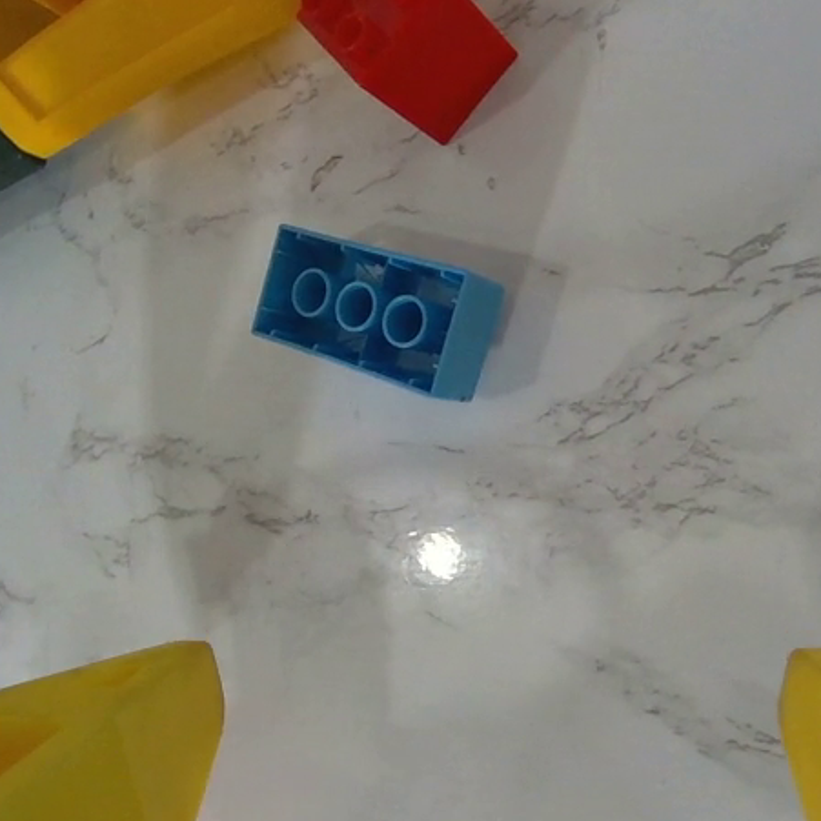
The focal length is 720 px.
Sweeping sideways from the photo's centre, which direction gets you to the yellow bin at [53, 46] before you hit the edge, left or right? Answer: left
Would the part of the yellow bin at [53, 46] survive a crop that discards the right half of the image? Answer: yes
